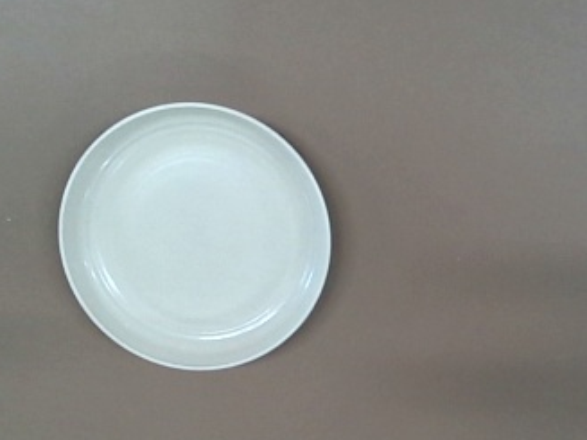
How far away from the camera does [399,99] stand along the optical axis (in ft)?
1.68

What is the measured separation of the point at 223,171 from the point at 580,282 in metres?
0.29

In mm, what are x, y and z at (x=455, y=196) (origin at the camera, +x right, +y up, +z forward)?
(122, 17, 522)

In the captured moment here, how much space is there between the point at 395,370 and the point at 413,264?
0.09m

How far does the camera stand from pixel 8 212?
539mm

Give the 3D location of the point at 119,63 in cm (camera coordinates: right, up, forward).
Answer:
(-12.5, 11.1, 51.7)

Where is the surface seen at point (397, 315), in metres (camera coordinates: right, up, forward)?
(0.082, -0.075, 0.540)

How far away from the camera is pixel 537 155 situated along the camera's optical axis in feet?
1.69

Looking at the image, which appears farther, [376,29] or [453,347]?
[453,347]

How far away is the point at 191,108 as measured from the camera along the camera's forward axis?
497 mm

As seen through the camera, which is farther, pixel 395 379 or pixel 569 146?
pixel 395 379

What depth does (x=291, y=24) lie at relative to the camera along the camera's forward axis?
507 millimetres

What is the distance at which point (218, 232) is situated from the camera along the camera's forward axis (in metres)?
0.53

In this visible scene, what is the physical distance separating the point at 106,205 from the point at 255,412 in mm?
202

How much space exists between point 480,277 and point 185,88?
26.2cm

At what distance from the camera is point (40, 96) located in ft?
1.72

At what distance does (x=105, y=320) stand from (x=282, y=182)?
173 millimetres

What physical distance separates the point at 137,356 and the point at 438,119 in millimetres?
298

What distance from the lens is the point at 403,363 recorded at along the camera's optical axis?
54.6 cm

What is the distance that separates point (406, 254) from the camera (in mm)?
531

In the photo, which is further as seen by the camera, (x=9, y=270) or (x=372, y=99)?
(x=9, y=270)
